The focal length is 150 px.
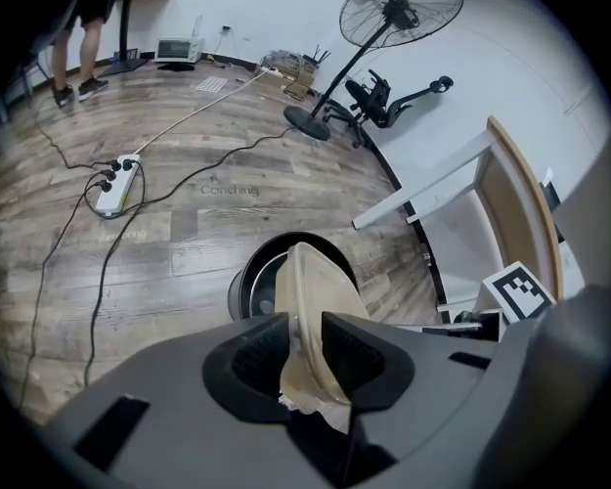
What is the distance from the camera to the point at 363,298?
0.65 meters

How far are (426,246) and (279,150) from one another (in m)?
1.56

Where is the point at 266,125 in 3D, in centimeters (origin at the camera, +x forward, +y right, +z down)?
(73.4, -23.6, -70.8)

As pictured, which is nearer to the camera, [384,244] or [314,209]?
[314,209]

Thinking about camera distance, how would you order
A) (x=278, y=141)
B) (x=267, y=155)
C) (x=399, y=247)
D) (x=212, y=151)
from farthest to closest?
(x=399, y=247) > (x=278, y=141) > (x=267, y=155) > (x=212, y=151)

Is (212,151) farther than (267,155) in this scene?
No

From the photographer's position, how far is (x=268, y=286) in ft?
0.77

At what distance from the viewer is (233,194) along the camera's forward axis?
1.631ft

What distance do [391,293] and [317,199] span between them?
2.235 feet

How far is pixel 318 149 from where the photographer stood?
3.000ft

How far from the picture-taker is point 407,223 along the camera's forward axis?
51.10 inches

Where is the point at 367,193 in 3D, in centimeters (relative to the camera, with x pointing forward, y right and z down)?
(103.3, 46.0, -38.4)

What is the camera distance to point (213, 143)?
51.8cm

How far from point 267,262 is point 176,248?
0.33m

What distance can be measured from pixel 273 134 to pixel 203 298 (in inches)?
34.42

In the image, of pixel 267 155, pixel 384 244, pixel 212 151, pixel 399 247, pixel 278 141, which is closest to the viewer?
pixel 212 151

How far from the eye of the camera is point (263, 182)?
22.87 inches

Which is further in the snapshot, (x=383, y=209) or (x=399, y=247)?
(x=399, y=247)

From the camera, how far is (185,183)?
0.41 meters

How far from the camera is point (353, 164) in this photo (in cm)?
110.8

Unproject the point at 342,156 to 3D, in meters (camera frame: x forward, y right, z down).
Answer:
(1.061, 0.293, -0.694)

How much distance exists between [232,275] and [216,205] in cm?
24.0

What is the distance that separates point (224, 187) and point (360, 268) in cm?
68.7
